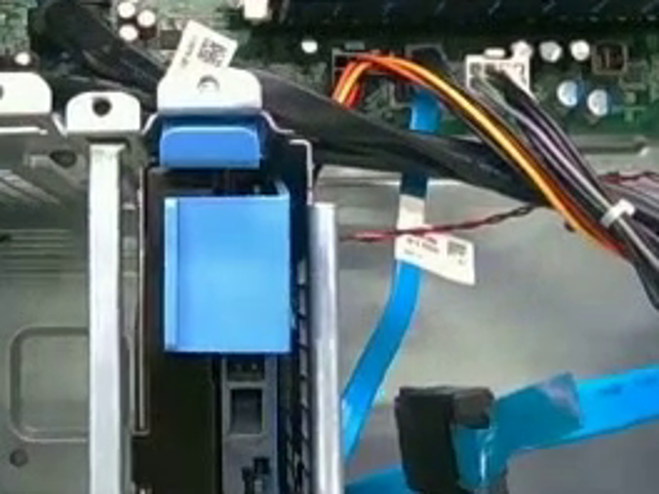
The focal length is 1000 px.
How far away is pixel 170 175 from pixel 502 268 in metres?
0.186

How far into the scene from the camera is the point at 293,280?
17.3 centimetres

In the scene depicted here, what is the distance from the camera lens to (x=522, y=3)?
0.291m

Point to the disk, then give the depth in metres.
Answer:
(225, 275), 0.164 metres

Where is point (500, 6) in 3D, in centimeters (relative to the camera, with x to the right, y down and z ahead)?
(4.9, -7.0, 29.2)

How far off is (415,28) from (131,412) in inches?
6.95

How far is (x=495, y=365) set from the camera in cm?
33.1

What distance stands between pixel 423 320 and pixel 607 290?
62 mm

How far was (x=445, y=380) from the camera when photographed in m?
0.329

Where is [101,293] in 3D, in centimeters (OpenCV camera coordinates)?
(-3.9, 0.8, 16.5)

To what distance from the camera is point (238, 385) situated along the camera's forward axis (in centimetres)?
16.9

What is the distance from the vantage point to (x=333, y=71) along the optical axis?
0.304 metres

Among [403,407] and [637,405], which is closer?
[637,405]

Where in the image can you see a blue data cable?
[495,437]

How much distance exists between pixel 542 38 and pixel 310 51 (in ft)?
0.236

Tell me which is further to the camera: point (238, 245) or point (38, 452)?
point (38, 452)

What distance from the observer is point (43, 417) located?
310 mm

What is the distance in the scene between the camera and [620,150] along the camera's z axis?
0.326 meters
